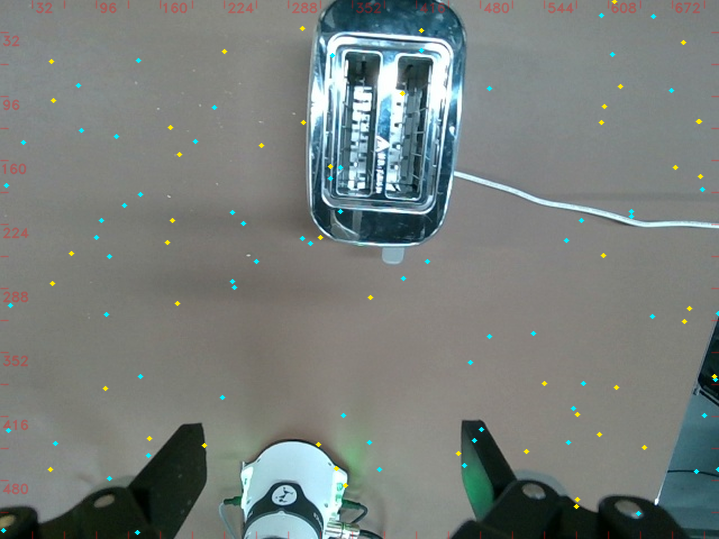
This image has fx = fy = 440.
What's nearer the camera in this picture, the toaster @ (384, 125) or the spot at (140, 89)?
The toaster @ (384, 125).

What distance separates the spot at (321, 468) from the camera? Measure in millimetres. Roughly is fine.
About 738 mm.

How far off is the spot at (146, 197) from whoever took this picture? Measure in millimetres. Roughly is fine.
About 630 mm.

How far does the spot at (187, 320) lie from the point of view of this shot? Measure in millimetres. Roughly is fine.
About 687 mm.

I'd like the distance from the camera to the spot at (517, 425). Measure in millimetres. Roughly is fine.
About 748 mm.

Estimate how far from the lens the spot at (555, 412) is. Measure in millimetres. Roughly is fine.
About 742 mm.

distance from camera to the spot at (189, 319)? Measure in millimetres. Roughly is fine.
About 687 mm.

